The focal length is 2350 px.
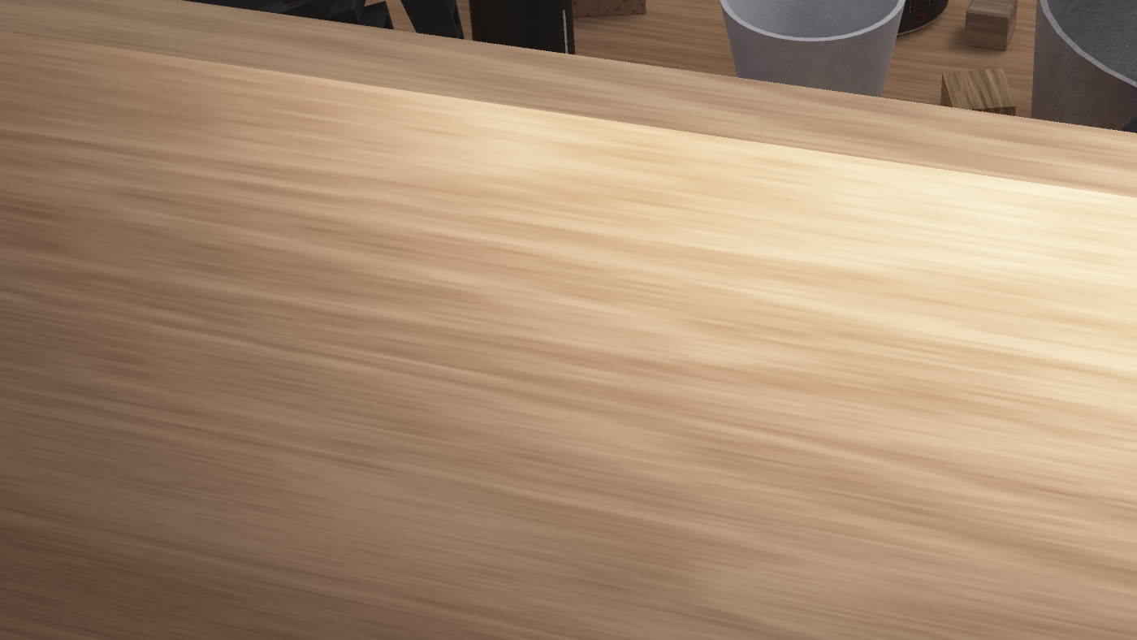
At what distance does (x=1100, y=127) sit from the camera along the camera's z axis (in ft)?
3.333

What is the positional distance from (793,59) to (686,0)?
0.180m

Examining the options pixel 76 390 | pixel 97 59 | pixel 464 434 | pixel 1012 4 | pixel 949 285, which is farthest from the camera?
pixel 1012 4

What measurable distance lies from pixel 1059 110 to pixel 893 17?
10.9cm

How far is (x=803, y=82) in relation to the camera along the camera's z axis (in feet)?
3.683

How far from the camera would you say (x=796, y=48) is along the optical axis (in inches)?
43.57

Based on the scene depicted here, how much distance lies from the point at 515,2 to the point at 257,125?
722 millimetres

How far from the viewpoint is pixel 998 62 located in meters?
1.215

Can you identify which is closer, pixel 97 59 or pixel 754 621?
pixel 97 59

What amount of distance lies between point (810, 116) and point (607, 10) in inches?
32.96

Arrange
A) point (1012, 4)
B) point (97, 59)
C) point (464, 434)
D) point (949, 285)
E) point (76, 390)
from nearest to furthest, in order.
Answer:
point (949, 285) < point (97, 59) < point (464, 434) < point (76, 390) < point (1012, 4)

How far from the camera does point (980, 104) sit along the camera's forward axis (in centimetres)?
115.5

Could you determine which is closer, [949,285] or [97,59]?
[949,285]

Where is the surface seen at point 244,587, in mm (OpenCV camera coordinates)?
(-79, 65, 570)

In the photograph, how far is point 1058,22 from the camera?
3.647 ft

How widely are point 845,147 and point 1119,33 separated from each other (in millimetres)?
760

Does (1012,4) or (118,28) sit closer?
(118,28)

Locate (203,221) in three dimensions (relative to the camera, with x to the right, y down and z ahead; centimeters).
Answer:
(-7.7, -2.1, 49.7)

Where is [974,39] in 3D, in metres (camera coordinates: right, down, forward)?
(0.211, -0.146, 1.224)

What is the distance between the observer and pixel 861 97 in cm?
44.6

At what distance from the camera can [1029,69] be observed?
1.209 meters

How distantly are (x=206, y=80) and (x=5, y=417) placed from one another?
0.423ft

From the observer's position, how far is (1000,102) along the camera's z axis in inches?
45.46
